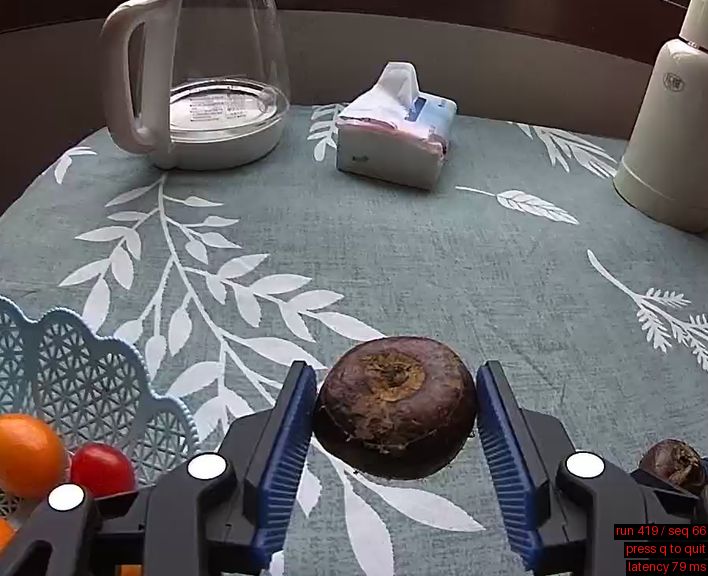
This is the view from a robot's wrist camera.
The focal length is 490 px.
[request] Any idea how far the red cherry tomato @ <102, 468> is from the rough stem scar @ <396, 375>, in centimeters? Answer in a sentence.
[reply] Going straight from the red cherry tomato @ <102, 468> to the rough stem scar @ <396, 375> covers 12.8 cm.
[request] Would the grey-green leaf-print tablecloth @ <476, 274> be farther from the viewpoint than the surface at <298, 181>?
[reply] No
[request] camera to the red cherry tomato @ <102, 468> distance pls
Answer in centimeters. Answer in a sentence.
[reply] The depth at the red cherry tomato @ <102, 468> is 16.3 cm.
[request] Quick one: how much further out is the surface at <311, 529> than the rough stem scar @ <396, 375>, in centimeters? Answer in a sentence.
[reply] Relative to the camera, the surface at <311, 529> is deeper than the rough stem scar @ <396, 375> by 6.9 cm.
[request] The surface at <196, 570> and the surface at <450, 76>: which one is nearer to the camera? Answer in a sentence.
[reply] The surface at <196, 570> and the surface at <450, 76> differ in depth, and the closer of them is the surface at <196, 570>.
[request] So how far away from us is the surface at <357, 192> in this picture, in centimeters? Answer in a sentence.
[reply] The camera's distance to the surface at <357, 192> comes out to 39.8 cm.
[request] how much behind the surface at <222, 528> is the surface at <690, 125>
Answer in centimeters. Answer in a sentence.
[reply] With the surface at <222, 528> set to zero depth, the surface at <690, 125> sits at 29.7 cm.
